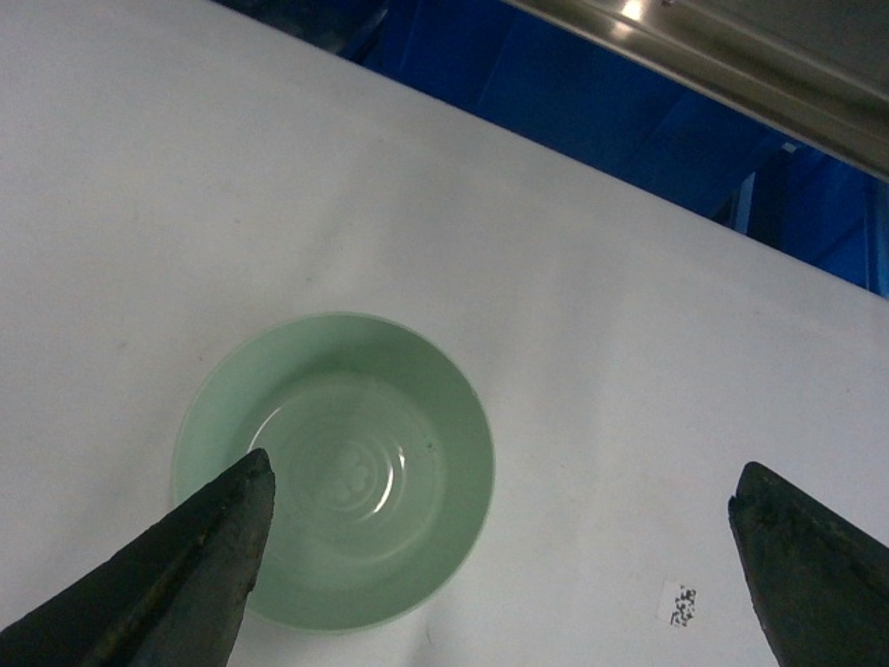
Operator: How far must the fingertips go to be at the green bowl located at (366, 417)? (Unit: metres)
Robot: About 0.165 meters.
